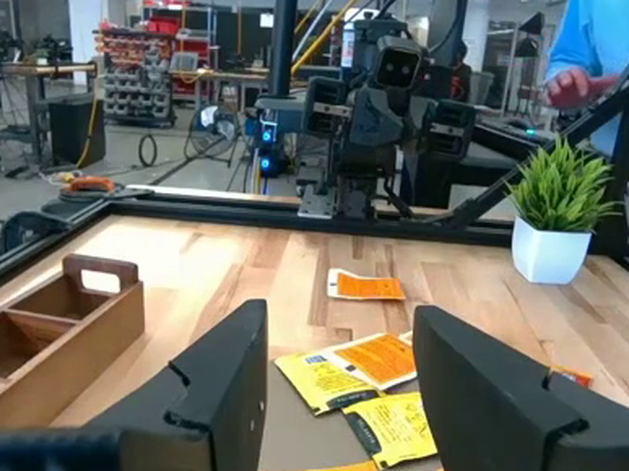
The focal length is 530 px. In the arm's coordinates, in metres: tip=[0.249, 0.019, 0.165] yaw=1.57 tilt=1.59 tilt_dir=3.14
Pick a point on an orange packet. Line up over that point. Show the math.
Orange packet: pixel (351, 286)
Where the gripper would land: below the picture
Gap right in the picture ≈ 0.054 m
Gap up in the picture ≈ 0.403 m
Picture right, in the arm's axes = (cos(yaw), sin(yaw)) = (cos(1.57), sin(1.57)) = (0.001, 1.000)
Picture up, in the arm's axes = (-sin(yaw), cos(yaw)) = (-1.000, 0.001)
Move = gap right * picture right + gap up * picture up = 0.054 * (0.001, 1.000) + 0.403 * (-1.000, 0.001) = (-0.403, 0.054) m
New position = tip + move = (0.249, 0.019) + (-0.403, 0.054) = (-0.154, 0.073) m
Distance to move = sqrt((-0.403)^2 + 0.054^2) = 0.407 m
Lined up already (within 0.02 m)? 0.407 >= 0.02, so no
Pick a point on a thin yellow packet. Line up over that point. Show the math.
Thin yellow packet: pixel (384, 418)
Where the gripper would land: below the picture
Gap right in the picture ≈ 0.055 m
Gap up in the picture ≈ 0.188 m
Picture right, in the arm's axes = (cos(yaw), sin(yaw)) = (cos(1.57), sin(1.57)) = (0.001, 1.000)
Picture up, in the arm's axes = (-sin(yaw), cos(yaw)) = (-1.000, 0.001)
Move = gap right * picture right + gap up * picture up = 0.055 * (0.001, 1.000) + 0.188 * (-1.000, 0.001) = (-0.188, 0.055) m
New position = tip + move = (0.249, 0.019) + (-0.188, 0.055) = (0.061, 0.074) m
Distance to move = sqrt((-0.188)^2 + 0.055^2) = 0.196 m
Lined up already (within 0.02 m)? 0.196 >= 0.02, so no
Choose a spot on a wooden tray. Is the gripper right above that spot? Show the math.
Wooden tray: pixel (26, 375)
Where the gripper would land: below the picture
Gap right in the picture ≈ -0.164 m
Gap up in the picture ≈ 0.168 m
Picture right, in the arm's axes = (cos(yaw), sin(yaw)) = (cos(1.57), sin(1.57)) = (0.001, 1.000)
Picture up, in the arm's axes = (-sin(yaw), cos(yaw)) = (-1.000, 0.001)
Move = gap right * picture right + gap up * picture up = -0.164 * (0.001, 1.000) + 0.168 * (-1.000, 0.001) = (-0.168, -0.164) m
New position = tip + move = (0.249, 0.019) + (-0.168, -0.164) = (0.081, -0.145) m
Distance to move = sqrt((-0.168)^2 + (-0.164)^2) = 0.235 m
Lined up (within 0.02 m)? 0.235 >= 0.02, so no
